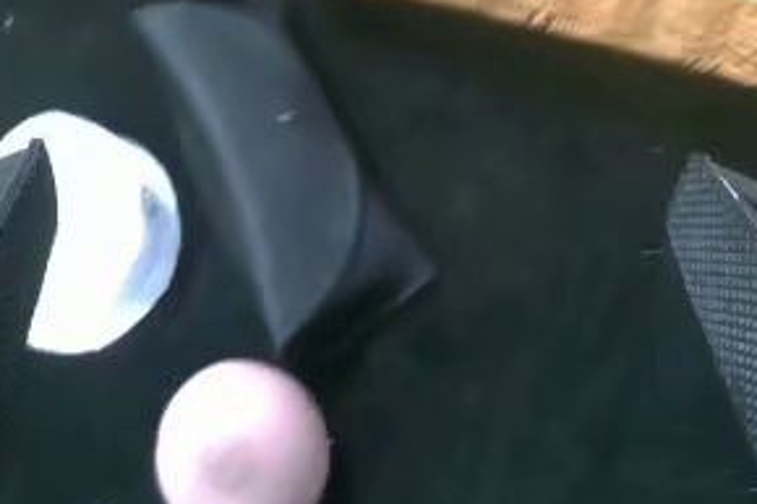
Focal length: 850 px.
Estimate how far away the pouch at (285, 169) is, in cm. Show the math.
True size ≈ 16.0 cm
Edges: (208, 6), (363, 334)
Apparent size = √((363 - 208)² + (334 - 6)²) = 363 px
Distance = focal length · true size / apparent size = 850 · 16.0 / 363 = 37.5 cm
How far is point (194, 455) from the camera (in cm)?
31.2
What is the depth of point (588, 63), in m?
0.352
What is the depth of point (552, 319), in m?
0.328
